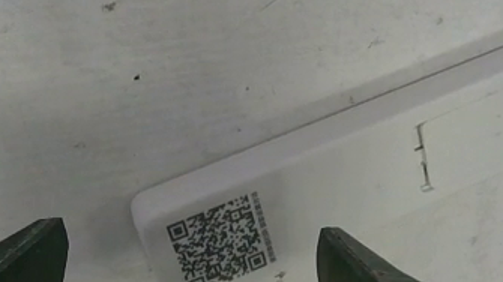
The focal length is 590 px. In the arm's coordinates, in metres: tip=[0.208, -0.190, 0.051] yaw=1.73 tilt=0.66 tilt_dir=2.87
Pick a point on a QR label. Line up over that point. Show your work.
QR label: pixel (222, 243)
Where the gripper would land: (171, 211)
Offset right in the image ≈ 0.015 m
Offset up in the image ≈ -0.012 m
Image right, in the arm's axes = (cos(yaw), sin(yaw)) = (cos(1.73), sin(1.73)) = (-0.159, 0.987)
Image up, in the arm's axes = (-sin(yaw), cos(yaw)) = (-0.987, -0.159)
Move = offset right × image right + offset up × image up = 0.015 × (-0.159, 0.987) + (-0.012) × (-0.987, -0.159) = (0.009, 0.017) m
Goal = tip + move = (0.208, -0.190) + (0.009, 0.017) = (0.217, -0.173) m
Distance to move = √(0.009² + 0.017²) = 0.019 m
Lined up before the move (within 0.02 m)? 0.019 < 0.02, so yes
